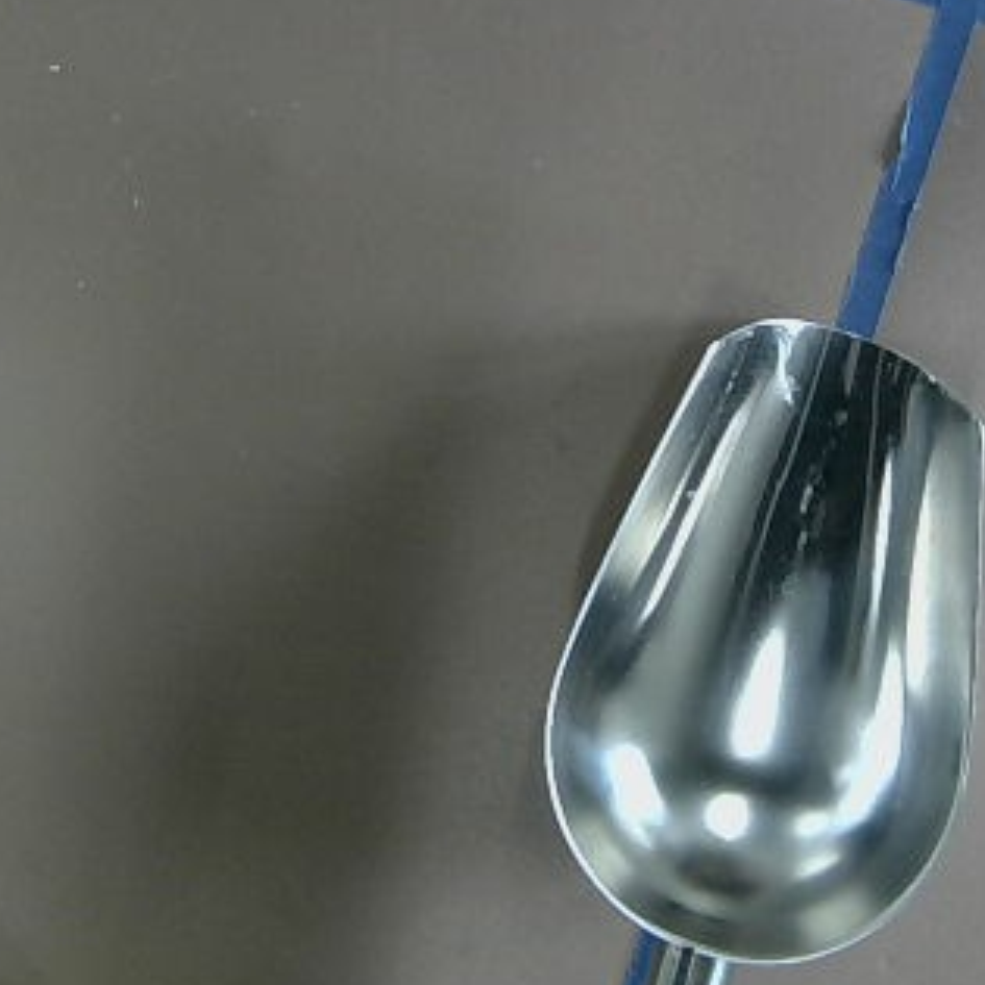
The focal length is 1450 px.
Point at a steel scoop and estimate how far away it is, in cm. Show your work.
Position in the image: (761, 695)
Endpoints: (743, 959), (783, 323)
Size in the image = √((783 - 743)² + (959 - 323)²) = 637 px
True size ≈ 15.3 cm
Depth = focal length × true size / size in the image = 1450 × 15.3 / 637 = 34.8 cm
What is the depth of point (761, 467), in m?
0.357
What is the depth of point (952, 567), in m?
0.358
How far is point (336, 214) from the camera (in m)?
0.369
